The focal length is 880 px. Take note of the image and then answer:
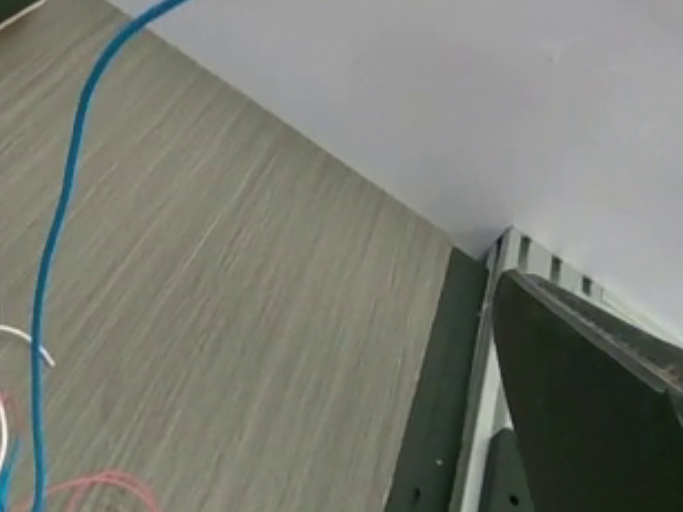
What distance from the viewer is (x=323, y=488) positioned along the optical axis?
446mm

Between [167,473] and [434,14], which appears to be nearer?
[167,473]

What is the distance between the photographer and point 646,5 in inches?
23.02

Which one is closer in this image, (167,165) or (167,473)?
(167,473)

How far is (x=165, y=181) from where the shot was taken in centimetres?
52.6

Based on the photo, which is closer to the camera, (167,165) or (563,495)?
(563,495)

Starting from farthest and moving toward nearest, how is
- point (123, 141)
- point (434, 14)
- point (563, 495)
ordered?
point (434, 14)
point (123, 141)
point (563, 495)

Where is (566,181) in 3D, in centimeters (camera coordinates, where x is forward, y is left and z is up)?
(67.4, -16.8, 5.7)

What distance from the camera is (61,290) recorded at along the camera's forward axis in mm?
431

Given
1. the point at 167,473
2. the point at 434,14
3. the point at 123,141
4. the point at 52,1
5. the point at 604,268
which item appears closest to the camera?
the point at 167,473

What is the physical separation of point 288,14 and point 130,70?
0.137 metres

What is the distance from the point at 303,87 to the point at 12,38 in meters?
0.232

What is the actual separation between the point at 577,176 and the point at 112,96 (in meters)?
0.348

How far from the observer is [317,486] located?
1.460ft

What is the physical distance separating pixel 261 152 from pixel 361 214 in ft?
0.271

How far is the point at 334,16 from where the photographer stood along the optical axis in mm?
639

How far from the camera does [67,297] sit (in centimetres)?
43.2

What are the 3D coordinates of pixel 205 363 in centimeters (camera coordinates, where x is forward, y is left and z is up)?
(45.4, 7.1, -5.5)

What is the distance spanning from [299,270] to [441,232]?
0.155m

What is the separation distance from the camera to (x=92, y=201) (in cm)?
48.2

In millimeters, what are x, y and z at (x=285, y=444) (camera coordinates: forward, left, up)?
(451, 29, -95)

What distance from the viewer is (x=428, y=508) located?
501mm

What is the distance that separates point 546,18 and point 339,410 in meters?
0.309
